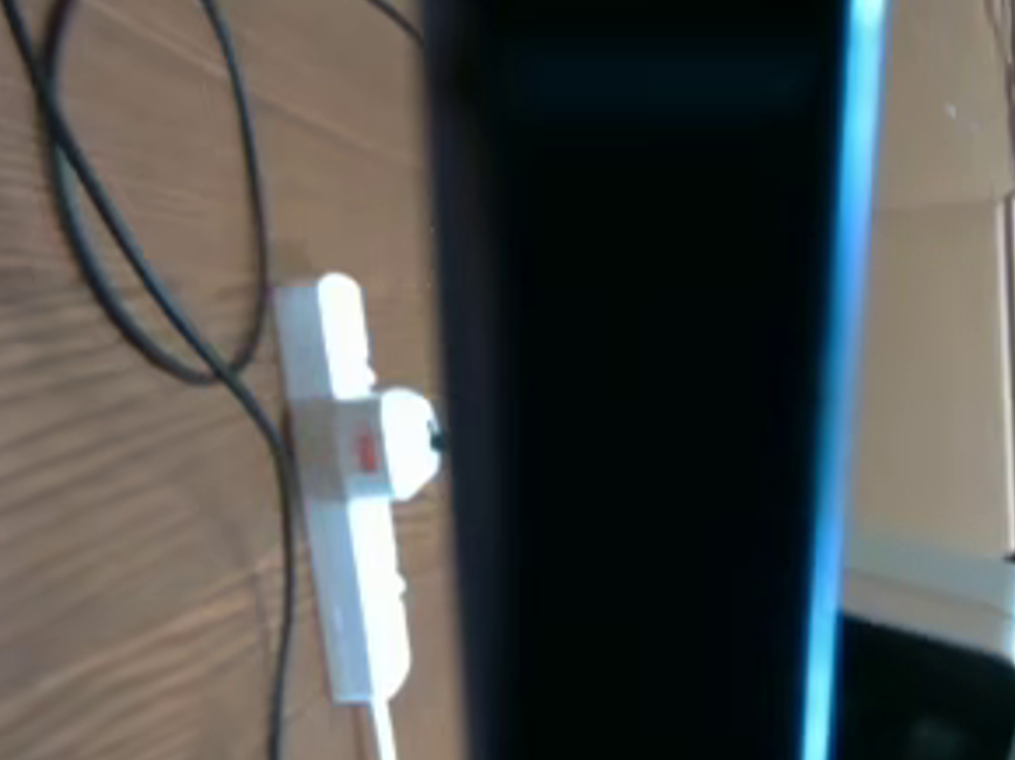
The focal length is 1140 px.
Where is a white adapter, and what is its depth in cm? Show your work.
Position in the image: (362, 432)
Endpoints: (342, 276), (402, 685)
Size in the image = sqrt((402 - 342)**2 + (685 - 276)**2) = 413 px
Actual size ~ 20.6 cm
Distance from the camera = focal length * actual size / size in the image = 1140 * 20.6 / 413 = 56.9 cm
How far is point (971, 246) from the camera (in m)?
0.893
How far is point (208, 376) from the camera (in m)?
0.446
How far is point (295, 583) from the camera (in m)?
0.520
